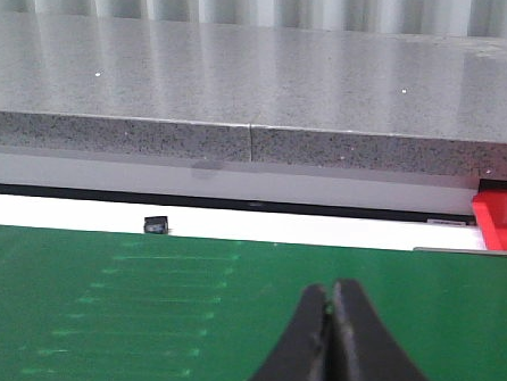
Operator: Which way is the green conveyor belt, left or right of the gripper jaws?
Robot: Left.
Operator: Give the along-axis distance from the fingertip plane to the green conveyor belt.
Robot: 16.5 cm.
